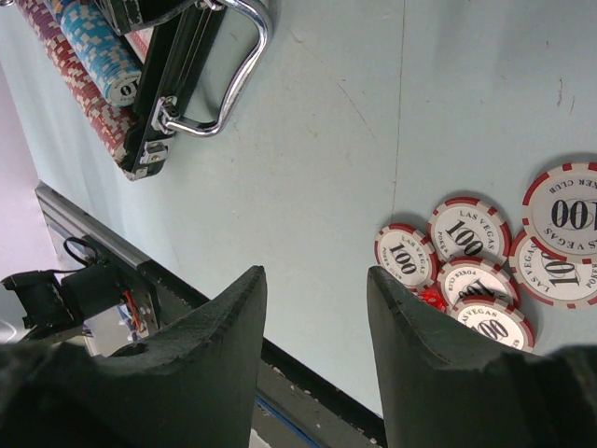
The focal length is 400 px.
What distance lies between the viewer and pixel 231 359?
0.303ft

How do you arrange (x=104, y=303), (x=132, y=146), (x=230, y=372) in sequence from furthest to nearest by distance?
(x=104, y=303) → (x=132, y=146) → (x=230, y=372)

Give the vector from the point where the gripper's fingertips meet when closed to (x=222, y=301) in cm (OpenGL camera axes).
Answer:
(-2.6, -0.2, 4.2)

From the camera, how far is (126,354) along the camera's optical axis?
74 mm

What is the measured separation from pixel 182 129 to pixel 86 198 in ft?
1.14

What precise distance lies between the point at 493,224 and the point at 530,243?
1.7 centimetres

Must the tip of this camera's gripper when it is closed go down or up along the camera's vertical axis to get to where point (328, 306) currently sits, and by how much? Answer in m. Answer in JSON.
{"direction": "down", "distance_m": 0.040}

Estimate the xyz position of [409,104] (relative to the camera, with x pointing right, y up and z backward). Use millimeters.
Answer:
(53, 56, -187)

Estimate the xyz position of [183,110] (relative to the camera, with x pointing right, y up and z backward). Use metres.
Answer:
(-0.085, 0.084, -0.299)

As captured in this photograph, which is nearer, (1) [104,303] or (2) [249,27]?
(2) [249,27]

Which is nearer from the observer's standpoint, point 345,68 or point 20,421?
point 20,421

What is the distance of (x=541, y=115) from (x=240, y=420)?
0.492ft

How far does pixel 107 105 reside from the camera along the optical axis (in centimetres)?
32.3

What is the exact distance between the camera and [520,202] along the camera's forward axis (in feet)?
0.55

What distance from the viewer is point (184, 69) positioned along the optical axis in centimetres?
26.1

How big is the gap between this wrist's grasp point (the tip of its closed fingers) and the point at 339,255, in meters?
0.11

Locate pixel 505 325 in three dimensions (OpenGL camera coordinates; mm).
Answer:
(97, -48, -184)

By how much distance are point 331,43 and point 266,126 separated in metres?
0.07

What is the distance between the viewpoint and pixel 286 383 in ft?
1.17

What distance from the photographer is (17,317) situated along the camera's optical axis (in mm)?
431

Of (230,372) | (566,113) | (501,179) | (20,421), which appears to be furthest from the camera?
(501,179)

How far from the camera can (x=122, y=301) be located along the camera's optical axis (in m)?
0.55

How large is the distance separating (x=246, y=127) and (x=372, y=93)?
0.10 metres

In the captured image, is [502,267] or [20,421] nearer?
[20,421]

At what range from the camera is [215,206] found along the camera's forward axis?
1.109ft

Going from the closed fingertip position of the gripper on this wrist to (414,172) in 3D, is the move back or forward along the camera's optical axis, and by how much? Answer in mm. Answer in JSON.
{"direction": "forward", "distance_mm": 48}

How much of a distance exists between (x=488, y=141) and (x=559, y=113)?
2.8cm
